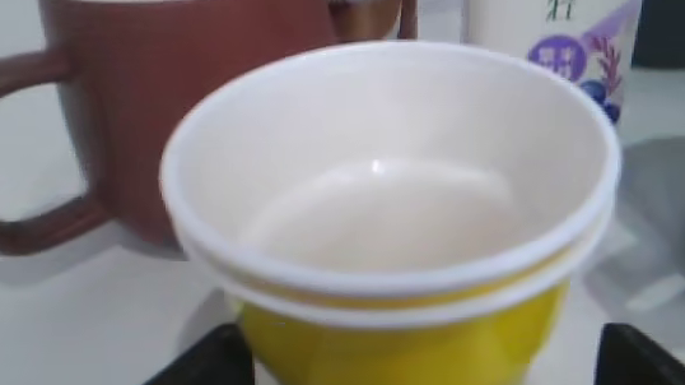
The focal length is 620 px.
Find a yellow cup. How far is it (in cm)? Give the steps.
Pixel: (400, 363)
Edge pixels: (255, 351), (619, 153)
Size in the image = √((619 - 255)² + (351 - 153)²) = 414 px
Physical size ≈ 6.5 cm
Depth = focal length × physical size / size in the image = 620 × 6.5 / 414 = 9.7 cm
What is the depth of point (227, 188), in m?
0.109
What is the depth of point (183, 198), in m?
0.095
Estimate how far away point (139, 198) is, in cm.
18.7
